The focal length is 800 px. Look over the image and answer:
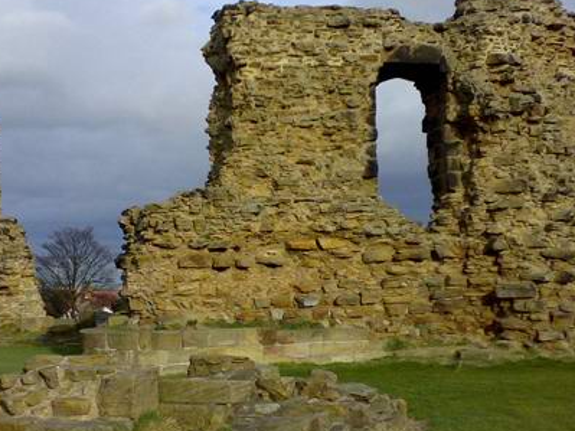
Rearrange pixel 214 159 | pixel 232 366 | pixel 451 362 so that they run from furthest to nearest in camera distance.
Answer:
pixel 214 159, pixel 451 362, pixel 232 366

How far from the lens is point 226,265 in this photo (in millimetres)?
13307

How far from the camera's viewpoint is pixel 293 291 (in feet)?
44.1

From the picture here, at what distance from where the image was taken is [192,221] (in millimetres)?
13414

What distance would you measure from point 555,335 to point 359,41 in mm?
6100

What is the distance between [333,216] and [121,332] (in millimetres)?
4022

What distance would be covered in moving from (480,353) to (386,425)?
5633 mm

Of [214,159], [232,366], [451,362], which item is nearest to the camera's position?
[232,366]

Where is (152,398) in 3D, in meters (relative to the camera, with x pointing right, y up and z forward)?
(-1.15, -1.55, 6.68)

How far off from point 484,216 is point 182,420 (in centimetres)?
839

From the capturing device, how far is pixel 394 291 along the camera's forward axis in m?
13.4

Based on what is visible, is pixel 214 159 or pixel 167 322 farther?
pixel 214 159

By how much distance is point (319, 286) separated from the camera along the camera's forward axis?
13453mm

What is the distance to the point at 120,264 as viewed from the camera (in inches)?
537

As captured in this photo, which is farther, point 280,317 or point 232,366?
point 280,317

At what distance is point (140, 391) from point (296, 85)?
876 centimetres

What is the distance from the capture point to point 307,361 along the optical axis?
12.6 metres

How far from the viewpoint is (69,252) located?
56.2 metres

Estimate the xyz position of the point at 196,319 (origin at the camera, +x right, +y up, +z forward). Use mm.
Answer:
(-1495, -1706, 13032)

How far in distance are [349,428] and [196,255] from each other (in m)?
6.75

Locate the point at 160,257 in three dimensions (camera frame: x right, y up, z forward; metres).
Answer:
(-2.13, -0.70, 13.28)

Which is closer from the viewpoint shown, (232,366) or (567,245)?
(232,366)

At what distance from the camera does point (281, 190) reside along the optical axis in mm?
13843
